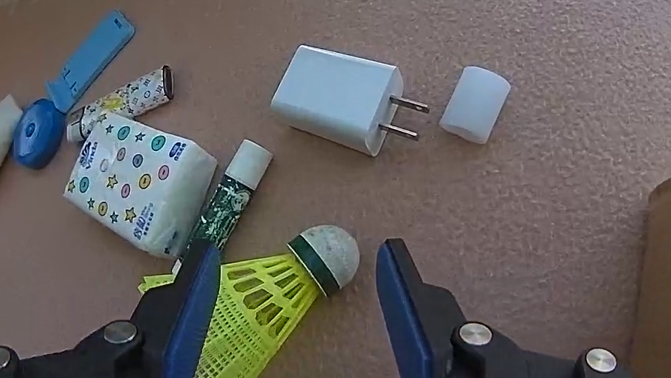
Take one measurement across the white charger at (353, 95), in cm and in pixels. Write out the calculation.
Physical size ~ 3.7 cm
Edges: (337, 142), (367, 59)
Size in the image = sqrt((367 - 337)**2 + (142 - 59)**2) = 88 px
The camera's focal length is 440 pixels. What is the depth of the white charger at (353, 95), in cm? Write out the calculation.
Distance from the camera = focal length * physical size / size in the image = 440 * 3.7 / 88 = 18.5 cm
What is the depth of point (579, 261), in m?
0.138
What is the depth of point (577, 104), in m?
0.158
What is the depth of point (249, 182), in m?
0.190
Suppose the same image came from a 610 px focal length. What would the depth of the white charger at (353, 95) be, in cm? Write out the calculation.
Distance from the camera = focal length * physical size / size in the image = 610 * 3.7 / 88 = 25.6 cm
